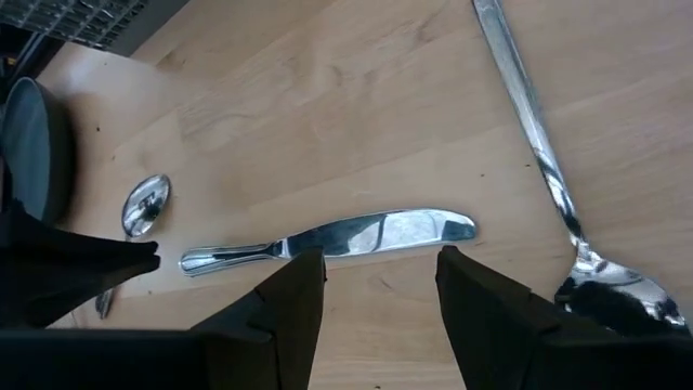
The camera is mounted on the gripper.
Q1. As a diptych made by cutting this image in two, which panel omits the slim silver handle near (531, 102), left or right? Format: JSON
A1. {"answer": "left"}

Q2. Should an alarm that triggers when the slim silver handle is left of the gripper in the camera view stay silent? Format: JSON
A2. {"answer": "yes"}

